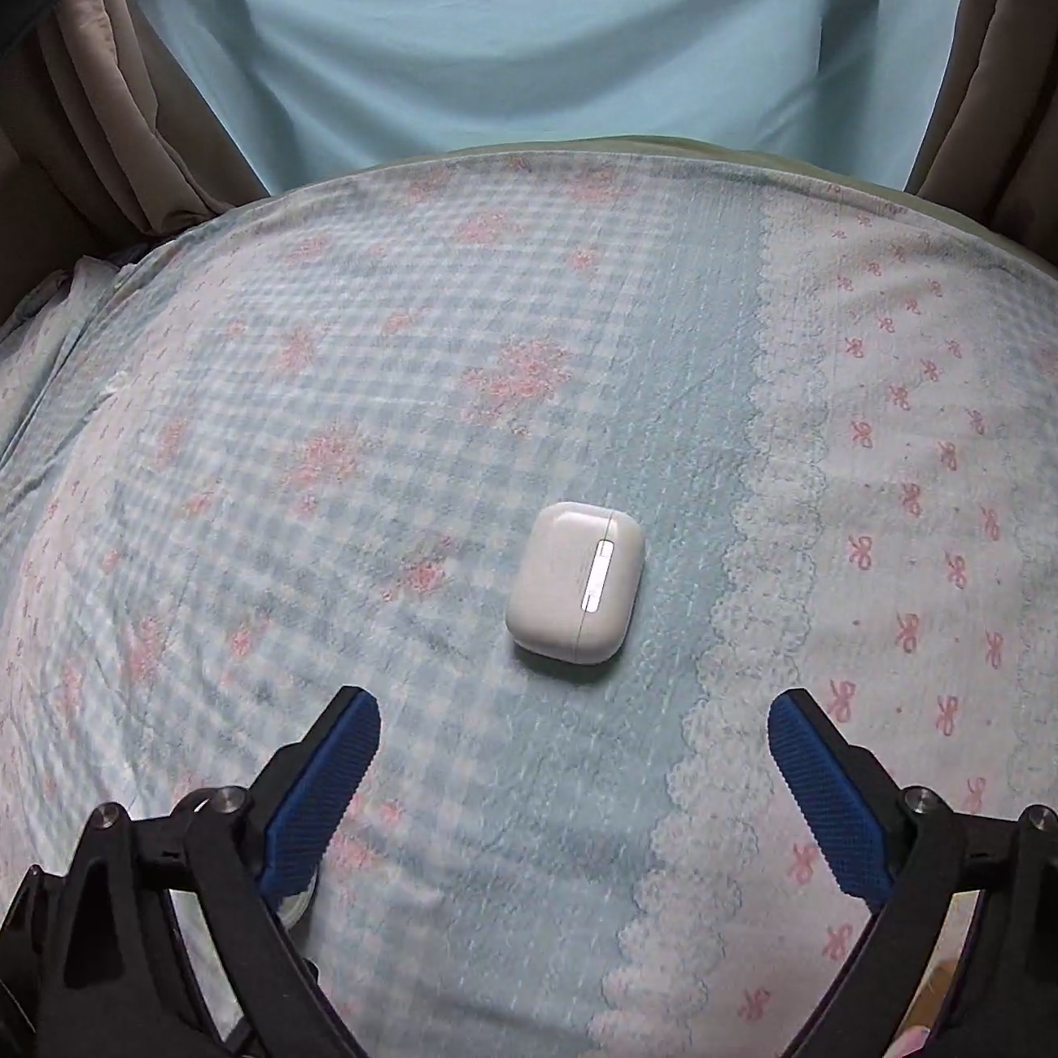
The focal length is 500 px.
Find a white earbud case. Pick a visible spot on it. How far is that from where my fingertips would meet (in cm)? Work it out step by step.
Where the fingertips would meet: at (574, 693), depth ~ 12.9 cm
White earbud case: at (580, 567), depth ~ 17.6 cm
Ahead = object depth - fingertip depth = 17.6 - 12.9 = 4.7 cm
Right of the fingertips ~ 0.2 cm
Down from the fingertips ~ -3.2 cm
Straight-line distance = sqrt(ahead**2 + right**2 + down**2) = sqrt(4.7**2 + 0.2**2 + (-3.2)**2) = 5.7 cm
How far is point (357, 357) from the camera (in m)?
0.260
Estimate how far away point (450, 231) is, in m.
0.305
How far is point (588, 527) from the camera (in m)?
0.182
